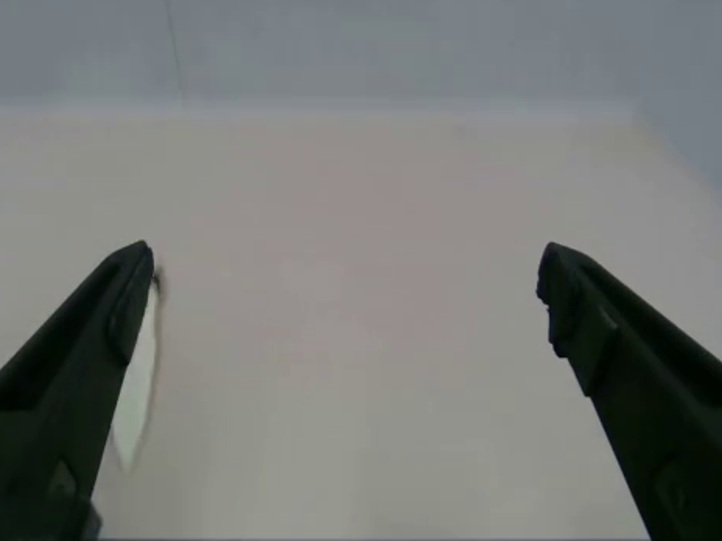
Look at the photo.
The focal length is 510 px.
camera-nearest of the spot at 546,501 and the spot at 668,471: The spot at 668,471
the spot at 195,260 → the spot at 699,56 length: 631 millimeters
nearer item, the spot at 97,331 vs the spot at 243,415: The spot at 97,331
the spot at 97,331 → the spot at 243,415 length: 273 millimeters
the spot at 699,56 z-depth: 639 millimeters
